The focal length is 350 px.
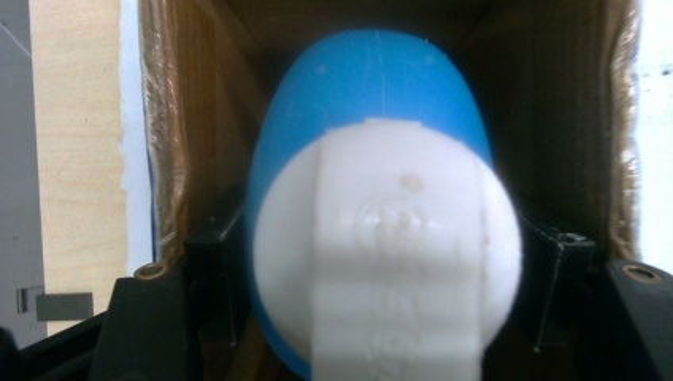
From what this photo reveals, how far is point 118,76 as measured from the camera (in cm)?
26.8

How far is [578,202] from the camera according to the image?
70mm

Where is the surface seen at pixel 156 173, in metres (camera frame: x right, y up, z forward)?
(-0.040, 0.004, 0.075)

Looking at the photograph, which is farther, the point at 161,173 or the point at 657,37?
the point at 657,37

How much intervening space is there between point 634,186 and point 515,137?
0.04 meters

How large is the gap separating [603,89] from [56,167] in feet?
1.14

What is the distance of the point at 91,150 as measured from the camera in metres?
0.27

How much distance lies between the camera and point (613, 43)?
2.72 inches

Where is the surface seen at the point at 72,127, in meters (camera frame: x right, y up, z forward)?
(-0.211, 0.050, 0.273)

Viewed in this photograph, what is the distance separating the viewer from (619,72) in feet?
0.22

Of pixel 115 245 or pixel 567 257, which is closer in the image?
pixel 567 257

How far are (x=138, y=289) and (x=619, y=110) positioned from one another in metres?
0.10

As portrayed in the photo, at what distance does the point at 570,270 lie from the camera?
0.06m

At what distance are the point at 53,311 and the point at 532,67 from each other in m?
0.36

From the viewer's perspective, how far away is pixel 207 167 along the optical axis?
0.270ft

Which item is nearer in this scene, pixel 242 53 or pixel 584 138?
pixel 584 138

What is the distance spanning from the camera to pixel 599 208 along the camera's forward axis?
0.07 metres

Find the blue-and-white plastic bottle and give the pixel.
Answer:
(373,215)
